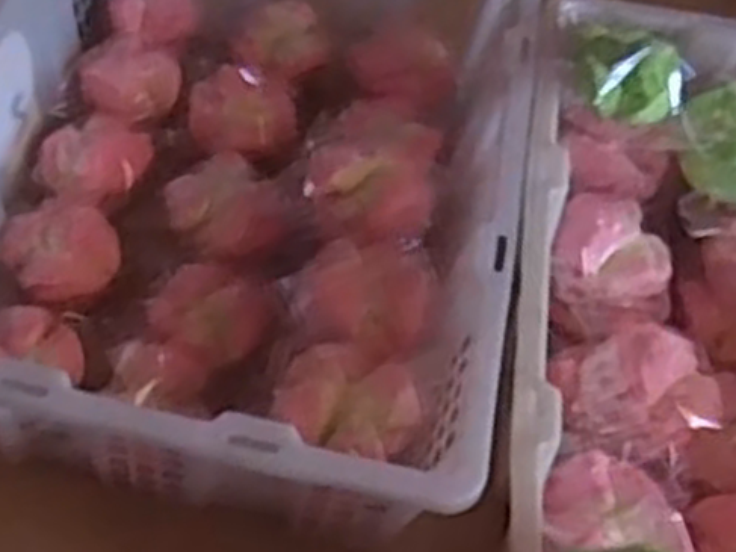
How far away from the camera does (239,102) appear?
2.653ft

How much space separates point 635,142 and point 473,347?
0.690ft

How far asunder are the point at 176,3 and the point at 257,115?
14.4cm

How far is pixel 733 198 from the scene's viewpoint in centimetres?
74.1

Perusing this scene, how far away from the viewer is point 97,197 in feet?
2.485

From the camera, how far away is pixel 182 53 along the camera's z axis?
0.865 meters

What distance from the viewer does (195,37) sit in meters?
0.884

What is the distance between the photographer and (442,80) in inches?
35.35

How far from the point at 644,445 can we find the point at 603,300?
0.315ft

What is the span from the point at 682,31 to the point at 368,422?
1.159 ft

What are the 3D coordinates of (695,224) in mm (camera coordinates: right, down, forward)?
(204, -33, 747)

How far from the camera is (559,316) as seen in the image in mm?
739

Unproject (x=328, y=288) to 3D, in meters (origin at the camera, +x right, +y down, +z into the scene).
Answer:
(-0.024, 0.007, 0.685)

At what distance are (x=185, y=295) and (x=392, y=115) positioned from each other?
0.723ft

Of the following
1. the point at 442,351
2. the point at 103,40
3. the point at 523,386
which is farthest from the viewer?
the point at 103,40

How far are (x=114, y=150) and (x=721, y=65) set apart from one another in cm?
41.2

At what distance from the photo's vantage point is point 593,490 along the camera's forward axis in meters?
0.638

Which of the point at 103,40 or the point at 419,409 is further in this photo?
the point at 103,40

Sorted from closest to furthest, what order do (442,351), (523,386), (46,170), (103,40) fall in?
(523,386)
(442,351)
(46,170)
(103,40)

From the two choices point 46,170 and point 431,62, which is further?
point 431,62

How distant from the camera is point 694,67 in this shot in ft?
2.586

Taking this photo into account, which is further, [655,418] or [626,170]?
[626,170]

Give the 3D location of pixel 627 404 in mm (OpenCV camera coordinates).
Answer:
(147, 73, 682)
